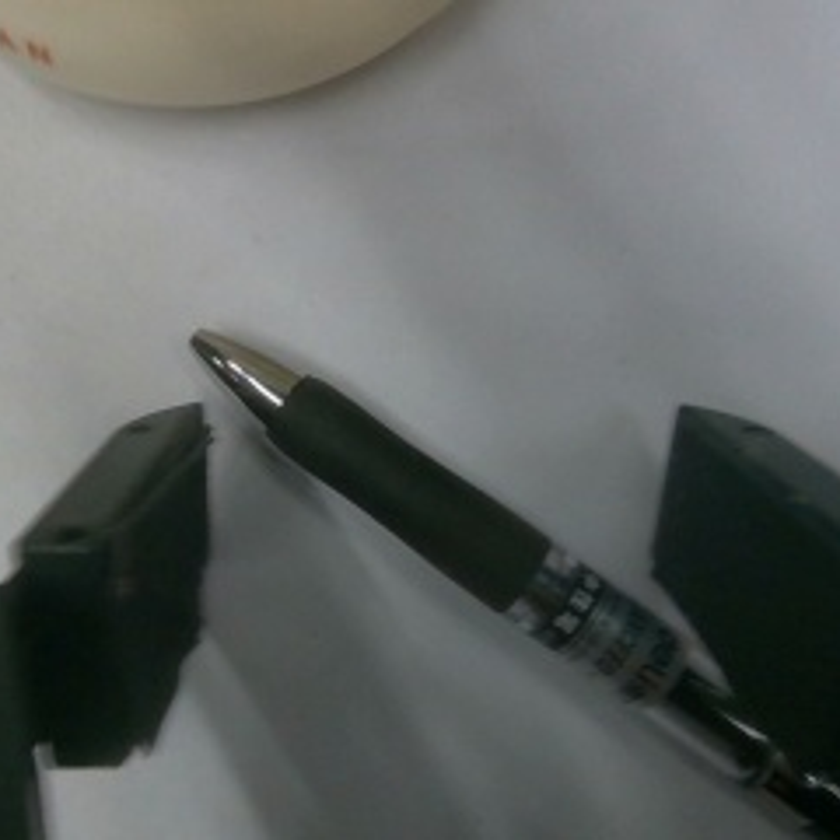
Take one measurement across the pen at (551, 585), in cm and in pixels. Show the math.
Real size ~ 1.1 cm
Edges: (521, 626), (571, 558)
Size in the image = sqrt((571 - 521)**2 + (626 - 558)**2) = 84 px
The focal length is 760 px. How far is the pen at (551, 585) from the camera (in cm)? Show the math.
Distance = focal length * real size / size in the image = 760 * 1.1 / 84 = 10.0 cm
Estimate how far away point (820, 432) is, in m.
0.11
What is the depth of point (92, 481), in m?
0.07
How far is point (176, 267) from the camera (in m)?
0.11
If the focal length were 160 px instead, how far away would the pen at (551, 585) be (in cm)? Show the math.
Distance = focal length * real size / size in the image = 160 * 1.1 / 84 = 2.1 cm
